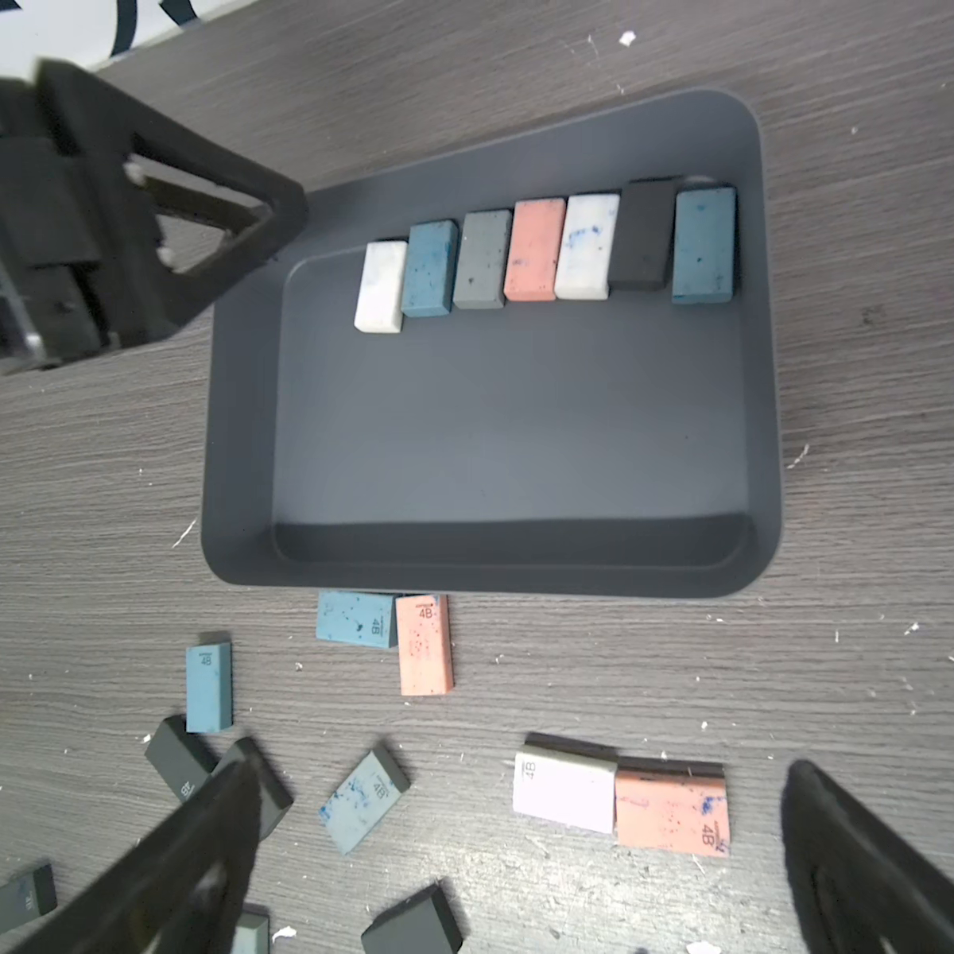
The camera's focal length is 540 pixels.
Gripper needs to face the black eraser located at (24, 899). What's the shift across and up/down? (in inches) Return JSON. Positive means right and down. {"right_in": -12.3, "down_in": 10.7}
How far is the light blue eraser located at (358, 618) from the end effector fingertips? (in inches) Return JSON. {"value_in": 8.0}
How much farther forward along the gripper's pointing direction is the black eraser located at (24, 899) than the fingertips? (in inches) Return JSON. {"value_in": 4.7}
